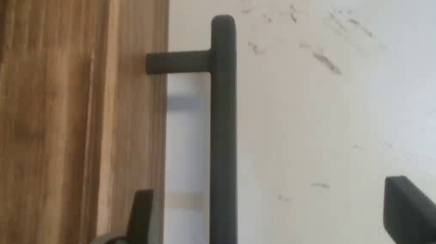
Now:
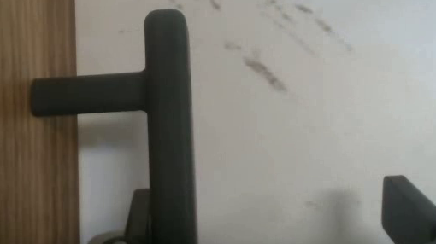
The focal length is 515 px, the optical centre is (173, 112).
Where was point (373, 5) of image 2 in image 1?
[401, 19]
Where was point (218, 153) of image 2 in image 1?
[293, 114]
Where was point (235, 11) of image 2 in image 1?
[307, 23]
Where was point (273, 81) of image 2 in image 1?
[332, 68]
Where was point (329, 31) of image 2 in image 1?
[371, 36]
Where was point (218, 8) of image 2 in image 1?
[295, 21]
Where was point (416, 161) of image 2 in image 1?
[430, 121]
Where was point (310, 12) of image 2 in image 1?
[358, 23]
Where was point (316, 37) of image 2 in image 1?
[362, 39]
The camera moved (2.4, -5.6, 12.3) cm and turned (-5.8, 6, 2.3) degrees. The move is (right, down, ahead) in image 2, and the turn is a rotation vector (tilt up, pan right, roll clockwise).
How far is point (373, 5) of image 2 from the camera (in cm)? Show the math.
Match in image 1: (401, 19)
Lens distortion: small
Without the rotation = (401, 19) rotated by (5.8, -6, -2.3) degrees = (339, -39)
Parallax in y = -39 - 5 = -44 px
Pixels from centre = -39 - 112 = -151 px
Depth = (focal length * move down - pixels from centre * move ahead) / parallax = (515 * (-5.6) - (-151) * 12.3) / (-44) = (-2884 - (-1857.3)) / (-44) = -1026.7 / (-44) = 23.3 cm
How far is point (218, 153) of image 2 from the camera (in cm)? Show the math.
Match in image 1: (293, 114)
Lens distortion: small
Without the rotation = (293, 114) rotated by (5.8, -6, -2.3) degrees = (237, 58)
Parallax in y = 58 - 153 = -95 px
Pixels from centre = 58 - 112 = -54 px
Depth = (focal length * move down - pixels from centre * move ahead) / parallax = (515 * (-5.6) - (-54) * 12.3) / (-95) = (-2884 - (-664.2)) / (-95) = -2219.8 / (-95) = 23.4 cm
